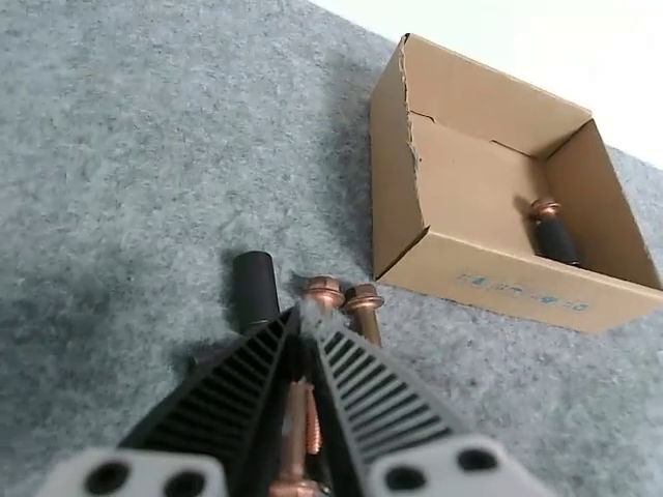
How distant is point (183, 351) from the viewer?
0.185 m

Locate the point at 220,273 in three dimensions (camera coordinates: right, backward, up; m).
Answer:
(-0.050, -0.209, -0.011)

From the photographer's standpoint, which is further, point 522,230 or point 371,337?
point 522,230

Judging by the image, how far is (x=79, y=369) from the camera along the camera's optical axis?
16.8 centimetres

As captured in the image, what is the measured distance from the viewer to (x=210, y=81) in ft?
0.900

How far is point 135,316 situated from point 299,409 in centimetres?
7.4

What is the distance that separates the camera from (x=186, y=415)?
8.5 cm

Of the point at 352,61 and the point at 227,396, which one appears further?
the point at 352,61

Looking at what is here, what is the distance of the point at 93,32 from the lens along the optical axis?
259 millimetres

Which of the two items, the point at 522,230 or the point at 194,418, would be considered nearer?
the point at 194,418

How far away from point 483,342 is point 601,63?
276 mm

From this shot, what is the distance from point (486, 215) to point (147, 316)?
0.217 meters

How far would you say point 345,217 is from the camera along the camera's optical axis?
0.844 feet

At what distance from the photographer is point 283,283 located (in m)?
0.220

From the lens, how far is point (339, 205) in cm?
26.1

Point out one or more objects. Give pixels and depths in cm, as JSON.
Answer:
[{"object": "bolt", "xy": [297, 415], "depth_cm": 18.1}]

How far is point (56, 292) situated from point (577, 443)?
0.809ft

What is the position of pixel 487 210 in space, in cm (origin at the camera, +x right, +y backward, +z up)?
(10.2, -31.0, 2.5)
